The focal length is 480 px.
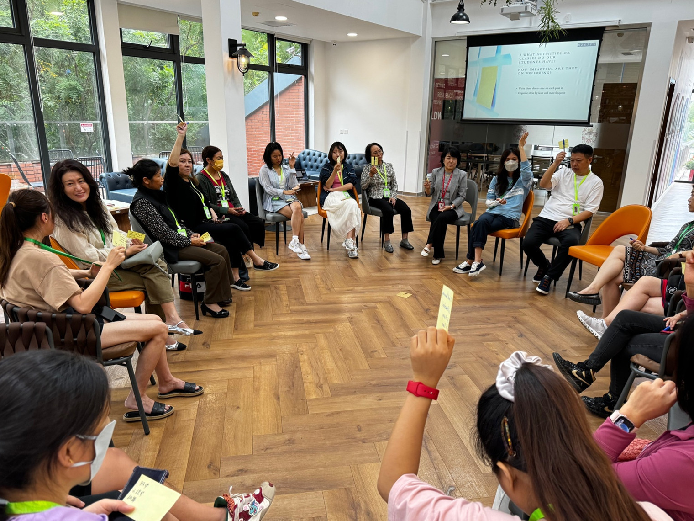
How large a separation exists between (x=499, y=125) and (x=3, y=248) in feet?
27.1

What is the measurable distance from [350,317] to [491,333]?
113cm

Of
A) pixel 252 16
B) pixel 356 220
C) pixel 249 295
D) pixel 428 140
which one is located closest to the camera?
pixel 249 295

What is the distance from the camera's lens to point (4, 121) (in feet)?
20.9

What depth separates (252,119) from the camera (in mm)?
9950

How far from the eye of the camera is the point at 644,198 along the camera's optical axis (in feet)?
25.0

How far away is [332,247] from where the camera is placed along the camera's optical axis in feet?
20.0

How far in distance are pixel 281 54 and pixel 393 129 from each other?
2.78 meters

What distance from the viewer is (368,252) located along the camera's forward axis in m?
5.95

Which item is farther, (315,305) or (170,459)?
(315,305)

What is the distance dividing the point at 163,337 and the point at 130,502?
4.68 feet

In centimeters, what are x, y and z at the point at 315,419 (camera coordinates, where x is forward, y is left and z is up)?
(263, 17, -87)

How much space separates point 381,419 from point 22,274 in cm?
191

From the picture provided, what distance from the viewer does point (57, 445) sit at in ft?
3.27

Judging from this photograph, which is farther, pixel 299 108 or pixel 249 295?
pixel 299 108

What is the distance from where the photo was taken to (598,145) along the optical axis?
25.9 ft

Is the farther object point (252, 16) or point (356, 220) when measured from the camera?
point (252, 16)

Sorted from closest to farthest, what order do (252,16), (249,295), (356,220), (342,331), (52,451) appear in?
(52,451)
(342,331)
(249,295)
(356,220)
(252,16)

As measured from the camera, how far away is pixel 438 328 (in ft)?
4.02

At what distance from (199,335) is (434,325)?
6.03 feet

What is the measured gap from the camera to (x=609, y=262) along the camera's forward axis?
3789 mm

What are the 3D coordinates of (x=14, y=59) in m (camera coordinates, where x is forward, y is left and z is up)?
(6.34, 4.39, 2.65)

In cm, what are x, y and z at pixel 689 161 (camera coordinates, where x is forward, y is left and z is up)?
(1343, -955, 276)
